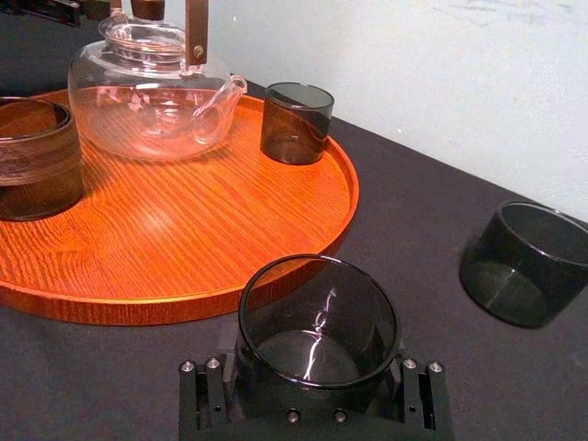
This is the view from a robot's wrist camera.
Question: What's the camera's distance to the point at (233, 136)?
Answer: Looks like 38.5 cm.

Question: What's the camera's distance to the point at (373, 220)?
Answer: Looks like 30.9 cm.

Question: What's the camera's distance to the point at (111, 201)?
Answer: Looks like 26.8 cm.

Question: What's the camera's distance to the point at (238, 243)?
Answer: Looks like 25.4 cm.

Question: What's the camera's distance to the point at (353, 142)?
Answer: Looks like 43.3 cm.

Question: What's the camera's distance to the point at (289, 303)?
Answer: Looks like 18.8 cm.

